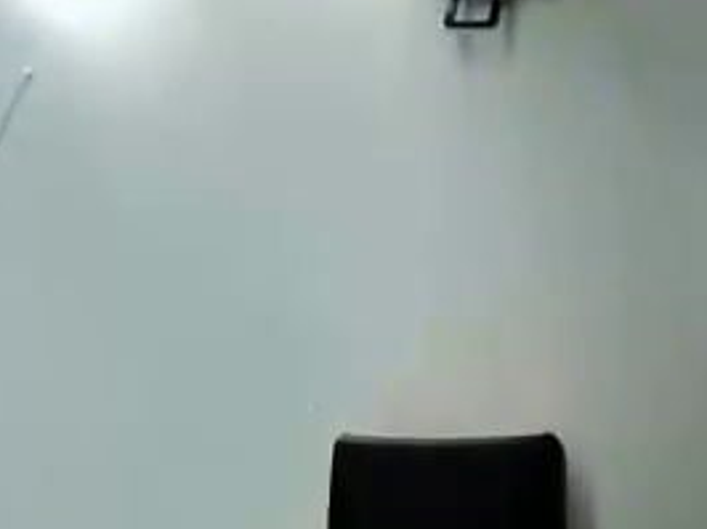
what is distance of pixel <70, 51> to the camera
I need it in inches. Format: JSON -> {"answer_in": 12.6}
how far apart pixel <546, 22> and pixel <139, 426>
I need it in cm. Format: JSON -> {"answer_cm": 20.6}
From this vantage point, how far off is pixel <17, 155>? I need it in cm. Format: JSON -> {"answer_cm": 28.1}
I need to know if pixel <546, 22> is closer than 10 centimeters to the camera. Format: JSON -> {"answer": false}
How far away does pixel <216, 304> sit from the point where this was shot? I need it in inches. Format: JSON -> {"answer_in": 7.1}
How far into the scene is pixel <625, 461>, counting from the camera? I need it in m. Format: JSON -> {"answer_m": 0.119}
